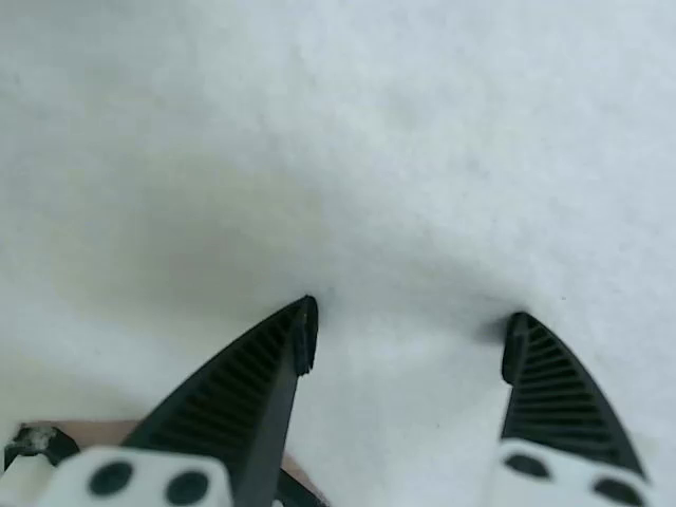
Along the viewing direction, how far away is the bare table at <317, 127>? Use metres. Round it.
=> ~0.10 metres
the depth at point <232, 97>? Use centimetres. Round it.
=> ~10 centimetres
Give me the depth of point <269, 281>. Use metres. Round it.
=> ~0.12 metres
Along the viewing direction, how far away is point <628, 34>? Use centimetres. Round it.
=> ~9 centimetres
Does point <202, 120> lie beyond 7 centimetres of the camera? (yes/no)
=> yes
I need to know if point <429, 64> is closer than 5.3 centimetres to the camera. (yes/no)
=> no
